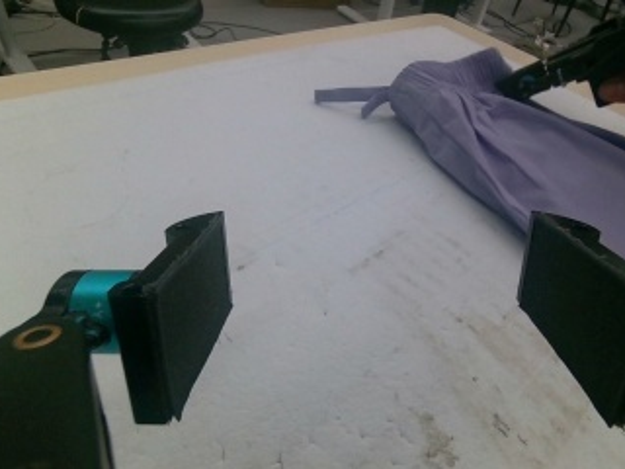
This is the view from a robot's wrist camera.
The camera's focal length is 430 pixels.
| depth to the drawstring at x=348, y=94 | 34 cm |
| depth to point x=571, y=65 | 31 cm |
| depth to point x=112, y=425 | 16 cm |
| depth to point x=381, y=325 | 20 cm |
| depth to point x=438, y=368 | 19 cm |
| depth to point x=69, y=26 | 182 cm |
